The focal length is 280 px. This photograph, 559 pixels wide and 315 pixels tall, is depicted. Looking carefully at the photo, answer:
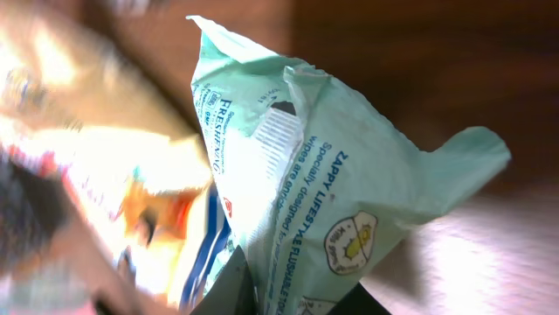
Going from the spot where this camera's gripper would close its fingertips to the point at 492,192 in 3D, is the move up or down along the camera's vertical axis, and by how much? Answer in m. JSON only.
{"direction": "up", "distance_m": 0.025}

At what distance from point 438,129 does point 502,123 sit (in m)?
0.01

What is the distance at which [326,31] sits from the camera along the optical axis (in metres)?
0.10

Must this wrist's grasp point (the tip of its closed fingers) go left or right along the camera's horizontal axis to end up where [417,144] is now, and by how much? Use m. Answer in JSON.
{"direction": "right", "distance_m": 0.045}

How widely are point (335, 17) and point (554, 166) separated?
0.240 feet

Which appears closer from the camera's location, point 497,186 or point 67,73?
point 497,186

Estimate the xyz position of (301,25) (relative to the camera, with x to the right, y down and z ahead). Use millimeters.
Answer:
(9, -46, 101)

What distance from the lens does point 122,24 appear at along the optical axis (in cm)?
17.3

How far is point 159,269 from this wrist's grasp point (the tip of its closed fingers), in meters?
0.10

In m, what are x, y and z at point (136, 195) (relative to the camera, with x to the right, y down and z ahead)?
(-0.082, 0.023, 0.166)

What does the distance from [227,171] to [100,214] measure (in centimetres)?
13.5

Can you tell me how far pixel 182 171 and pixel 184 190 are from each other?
0.41 inches

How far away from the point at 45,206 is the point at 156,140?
454mm

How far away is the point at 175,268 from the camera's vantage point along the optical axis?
163 millimetres

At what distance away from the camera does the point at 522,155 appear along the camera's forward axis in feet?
0.24

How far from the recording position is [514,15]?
6.7 centimetres

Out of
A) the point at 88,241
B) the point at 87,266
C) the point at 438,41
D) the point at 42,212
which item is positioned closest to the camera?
the point at 438,41

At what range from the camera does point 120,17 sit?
172 millimetres

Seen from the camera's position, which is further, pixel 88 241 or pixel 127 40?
pixel 88 241

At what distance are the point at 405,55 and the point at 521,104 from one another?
0.03m

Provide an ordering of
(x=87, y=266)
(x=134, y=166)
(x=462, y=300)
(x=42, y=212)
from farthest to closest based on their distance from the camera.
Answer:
(x=87, y=266) → (x=42, y=212) → (x=134, y=166) → (x=462, y=300)

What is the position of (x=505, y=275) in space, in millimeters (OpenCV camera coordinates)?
(70, 37, 87)

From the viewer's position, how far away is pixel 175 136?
6.42 inches

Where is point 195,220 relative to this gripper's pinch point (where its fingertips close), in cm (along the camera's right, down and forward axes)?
(-4.5, 0.1, 6.1)

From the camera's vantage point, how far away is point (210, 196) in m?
0.15

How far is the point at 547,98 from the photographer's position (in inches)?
2.67

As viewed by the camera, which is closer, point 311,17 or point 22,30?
point 311,17
